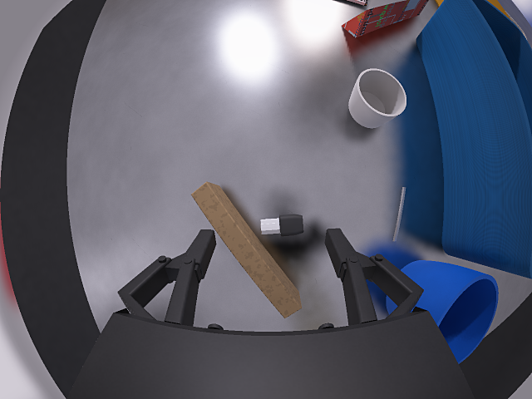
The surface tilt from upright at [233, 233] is 90°.
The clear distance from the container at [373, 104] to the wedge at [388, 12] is 2.9 inches.
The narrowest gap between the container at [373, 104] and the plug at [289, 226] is 3.9 inches.
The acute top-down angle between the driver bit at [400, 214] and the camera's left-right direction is 78°.
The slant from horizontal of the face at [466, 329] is 89°.
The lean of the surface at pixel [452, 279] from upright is 1°.
